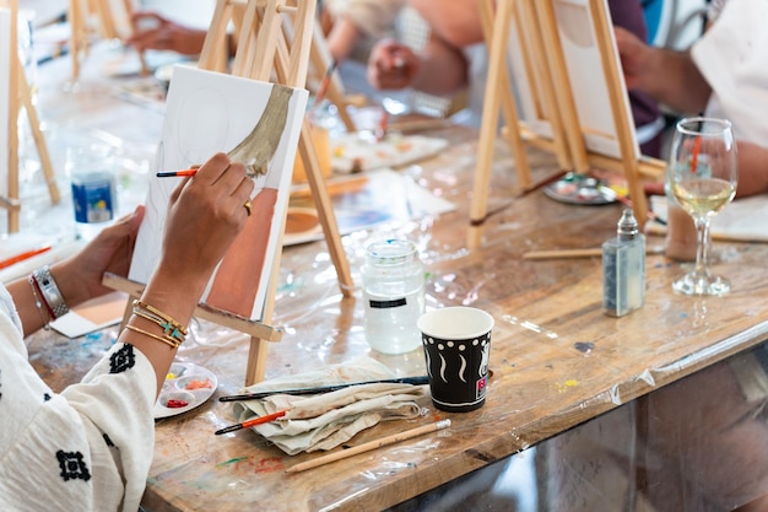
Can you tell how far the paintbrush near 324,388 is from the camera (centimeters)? Close to 160.2cm.
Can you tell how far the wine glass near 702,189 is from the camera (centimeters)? Close to 184.7cm.
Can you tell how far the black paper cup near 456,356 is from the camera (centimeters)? Close to 155.9cm.
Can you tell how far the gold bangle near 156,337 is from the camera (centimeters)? Close to 152.7cm.
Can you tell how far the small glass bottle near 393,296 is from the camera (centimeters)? Close to 173.8cm.
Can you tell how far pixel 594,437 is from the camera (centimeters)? Close to 166.6cm.
